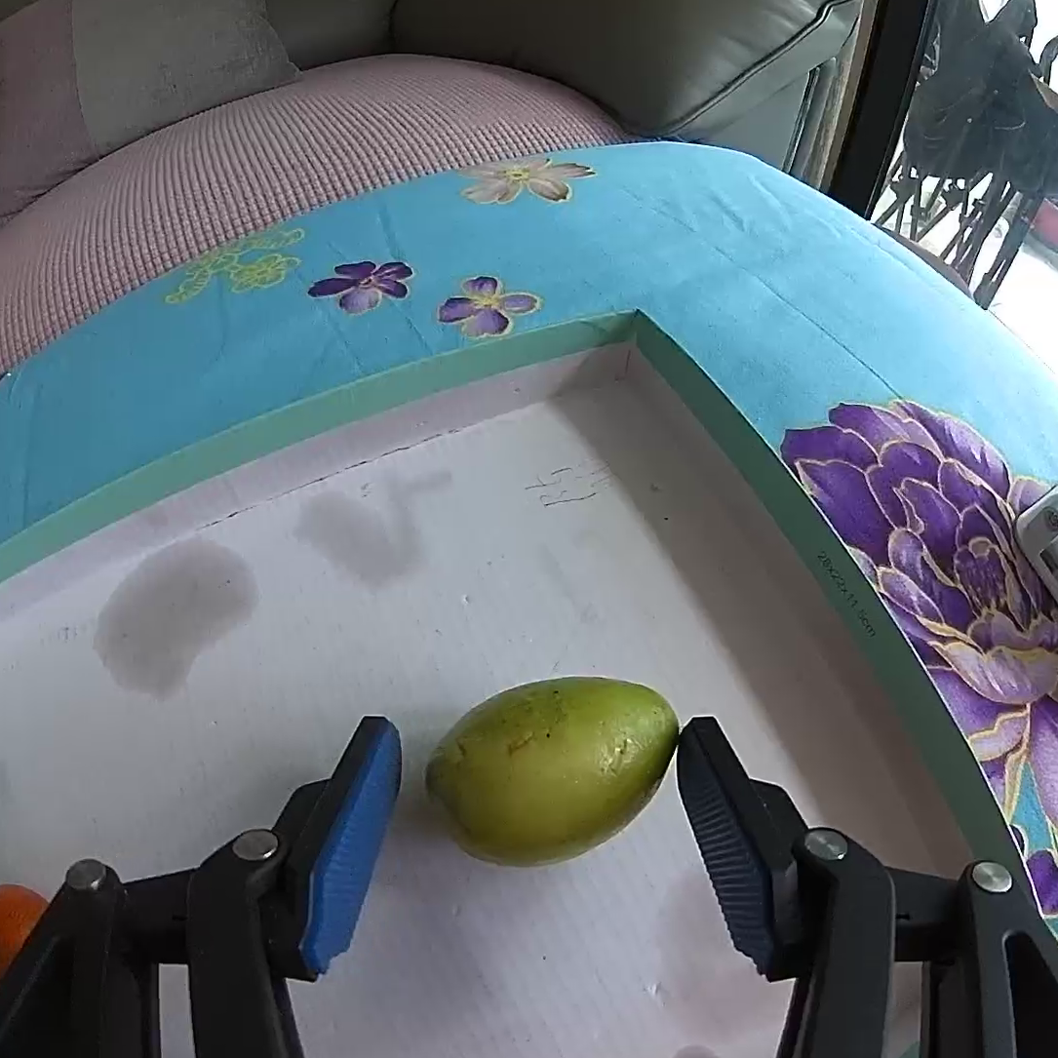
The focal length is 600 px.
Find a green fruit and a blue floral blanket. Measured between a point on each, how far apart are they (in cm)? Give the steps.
Green fruit: pixel (545, 770), depth ≈ 10.8 cm
Blue floral blanket: pixel (903, 406), depth ≈ 20.4 cm
Gap across the image ≈ 18.3 cm
Depth gap = 20.4 − 10.8 = 9.6 cm
Straight-line distance = √(gap across the image² + depth gap²) = √(18.3² + 9.6²) = 20.7 cm
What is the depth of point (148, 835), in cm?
12.9
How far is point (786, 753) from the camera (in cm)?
14.5
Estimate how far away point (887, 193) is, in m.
0.84
